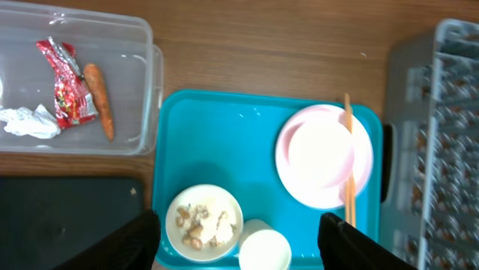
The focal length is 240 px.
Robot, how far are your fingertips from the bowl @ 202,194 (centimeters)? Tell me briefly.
Looks like 33.8 cm.
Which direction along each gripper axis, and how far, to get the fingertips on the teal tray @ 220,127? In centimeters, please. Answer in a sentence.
Move the gripper 3.5 cm to the left, 10.6 cm down and 32.5 cm forward.
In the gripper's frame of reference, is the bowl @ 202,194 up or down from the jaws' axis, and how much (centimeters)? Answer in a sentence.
The TCP, moving up or down in the gripper frame to center on the bowl @ 202,194, needs to go 20.3 cm down.
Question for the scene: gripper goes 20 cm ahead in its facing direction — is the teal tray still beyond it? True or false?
True.
